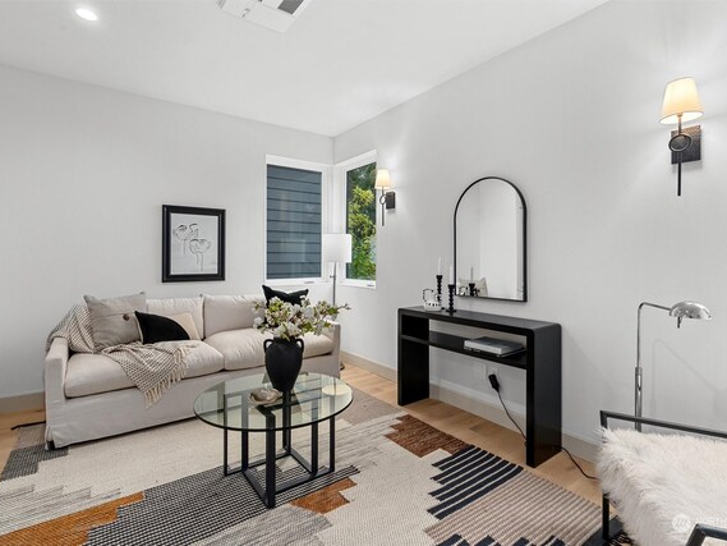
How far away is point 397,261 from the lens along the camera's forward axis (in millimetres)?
3867

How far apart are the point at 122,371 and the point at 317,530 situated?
68.2 inches

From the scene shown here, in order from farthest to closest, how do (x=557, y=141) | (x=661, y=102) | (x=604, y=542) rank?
(x=557, y=141) > (x=661, y=102) > (x=604, y=542)

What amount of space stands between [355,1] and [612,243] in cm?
203

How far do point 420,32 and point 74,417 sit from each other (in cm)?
329

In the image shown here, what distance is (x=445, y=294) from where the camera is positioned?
340 centimetres

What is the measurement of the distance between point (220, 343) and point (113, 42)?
2295 mm

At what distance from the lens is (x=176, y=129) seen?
381 centimetres

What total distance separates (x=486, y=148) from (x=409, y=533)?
8.34 ft

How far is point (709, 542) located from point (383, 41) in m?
2.92

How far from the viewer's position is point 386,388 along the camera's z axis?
3.72 m

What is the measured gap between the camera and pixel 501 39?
8.88ft

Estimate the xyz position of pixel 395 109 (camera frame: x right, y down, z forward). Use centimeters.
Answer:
(30, -156, 385)

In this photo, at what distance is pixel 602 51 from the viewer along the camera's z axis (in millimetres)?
2375

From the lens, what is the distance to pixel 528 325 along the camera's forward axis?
255 centimetres

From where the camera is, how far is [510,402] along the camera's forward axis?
289 cm

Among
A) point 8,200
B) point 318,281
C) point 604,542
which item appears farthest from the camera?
point 318,281

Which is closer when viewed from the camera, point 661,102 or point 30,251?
point 661,102

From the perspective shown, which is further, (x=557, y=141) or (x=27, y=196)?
(x=27, y=196)

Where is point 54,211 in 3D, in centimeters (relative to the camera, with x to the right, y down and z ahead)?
(-253, -50, 324)

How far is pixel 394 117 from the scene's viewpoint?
387cm

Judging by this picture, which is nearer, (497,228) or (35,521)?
(35,521)

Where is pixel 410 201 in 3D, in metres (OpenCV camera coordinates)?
(0.43, -0.66, 3.72)
